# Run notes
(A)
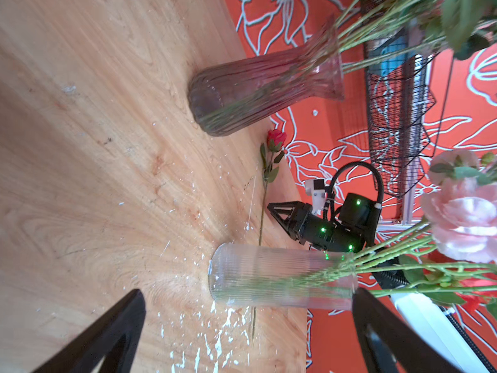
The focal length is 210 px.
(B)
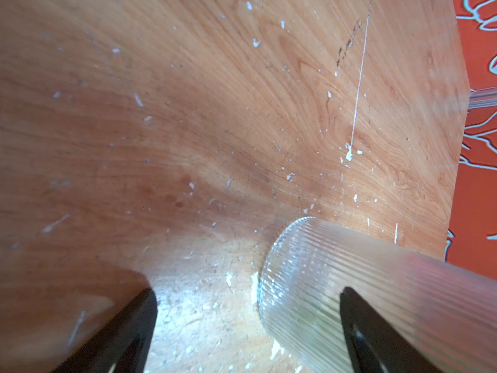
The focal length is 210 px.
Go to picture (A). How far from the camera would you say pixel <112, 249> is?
Somewhere near 20.0 cm.
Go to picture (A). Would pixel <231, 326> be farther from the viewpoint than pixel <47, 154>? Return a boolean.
true
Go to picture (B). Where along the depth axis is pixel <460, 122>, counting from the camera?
Looks like 51.4 cm.
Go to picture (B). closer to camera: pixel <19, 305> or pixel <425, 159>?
It's pixel <19, 305>.
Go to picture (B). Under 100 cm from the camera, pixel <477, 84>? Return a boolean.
true
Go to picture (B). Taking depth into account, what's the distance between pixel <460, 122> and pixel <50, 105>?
The distance is about 74.8 cm.
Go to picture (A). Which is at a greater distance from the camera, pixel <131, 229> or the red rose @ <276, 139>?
I'd go with the red rose @ <276, 139>.
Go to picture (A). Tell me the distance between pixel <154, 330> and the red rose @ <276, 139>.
The distance is about 48.4 cm.
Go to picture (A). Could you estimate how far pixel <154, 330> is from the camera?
Looks like 23.2 cm.
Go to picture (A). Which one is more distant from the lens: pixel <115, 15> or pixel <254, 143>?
Pixel <254, 143> sits farther back.
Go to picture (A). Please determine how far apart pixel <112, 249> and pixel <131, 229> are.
About 2.5 cm apart.
